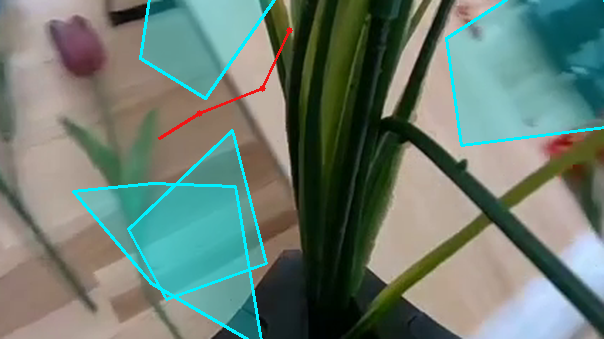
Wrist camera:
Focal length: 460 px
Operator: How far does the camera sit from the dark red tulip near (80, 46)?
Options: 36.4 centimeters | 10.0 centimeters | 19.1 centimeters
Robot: 36.4 centimeters
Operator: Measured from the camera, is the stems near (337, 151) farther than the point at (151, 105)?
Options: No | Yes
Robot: No
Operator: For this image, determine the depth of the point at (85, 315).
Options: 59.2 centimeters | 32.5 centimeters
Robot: 32.5 centimeters
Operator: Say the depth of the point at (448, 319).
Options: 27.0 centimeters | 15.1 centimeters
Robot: 27.0 centimeters
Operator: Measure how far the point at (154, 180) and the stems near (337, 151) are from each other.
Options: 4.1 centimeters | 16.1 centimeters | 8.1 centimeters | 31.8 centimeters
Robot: 31.8 centimeters
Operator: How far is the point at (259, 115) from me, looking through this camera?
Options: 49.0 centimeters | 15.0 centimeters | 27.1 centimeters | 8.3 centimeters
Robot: 27.1 centimeters
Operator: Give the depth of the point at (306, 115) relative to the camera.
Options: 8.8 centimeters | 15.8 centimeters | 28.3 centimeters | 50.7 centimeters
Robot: 8.8 centimeters
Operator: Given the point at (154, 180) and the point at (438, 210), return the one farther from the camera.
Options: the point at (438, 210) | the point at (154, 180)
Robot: the point at (154, 180)
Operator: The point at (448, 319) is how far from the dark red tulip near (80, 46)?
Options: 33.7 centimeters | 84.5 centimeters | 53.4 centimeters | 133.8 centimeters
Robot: 33.7 centimeters
